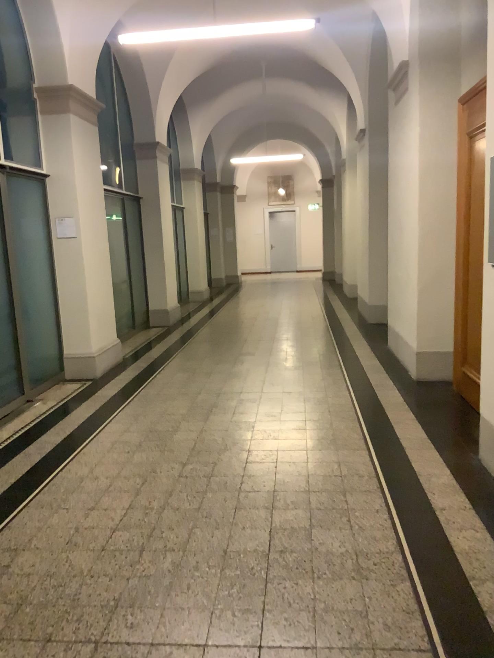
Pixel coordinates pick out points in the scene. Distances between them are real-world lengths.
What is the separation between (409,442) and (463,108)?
267cm

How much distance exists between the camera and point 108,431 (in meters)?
4.21

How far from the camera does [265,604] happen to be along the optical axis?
2195 mm

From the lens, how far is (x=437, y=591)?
86.9 inches

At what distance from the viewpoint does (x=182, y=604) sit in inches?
87.3

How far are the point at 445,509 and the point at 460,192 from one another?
2679mm

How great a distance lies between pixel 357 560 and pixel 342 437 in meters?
1.49

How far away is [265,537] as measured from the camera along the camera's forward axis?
267 centimetres

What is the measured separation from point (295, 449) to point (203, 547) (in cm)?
126

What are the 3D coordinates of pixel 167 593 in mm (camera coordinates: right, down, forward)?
(-327, 1131, 2285)

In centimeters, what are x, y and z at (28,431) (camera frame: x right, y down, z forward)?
(-169, 86, 427)

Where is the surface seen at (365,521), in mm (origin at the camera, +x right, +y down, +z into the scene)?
(600, 1005, 2762)

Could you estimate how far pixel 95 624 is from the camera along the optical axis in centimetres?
213

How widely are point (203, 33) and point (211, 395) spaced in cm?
302

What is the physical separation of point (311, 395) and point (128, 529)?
94.3 inches

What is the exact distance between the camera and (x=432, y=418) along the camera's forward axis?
4.14 m

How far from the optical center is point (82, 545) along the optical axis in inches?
105

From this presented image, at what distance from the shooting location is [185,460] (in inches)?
143
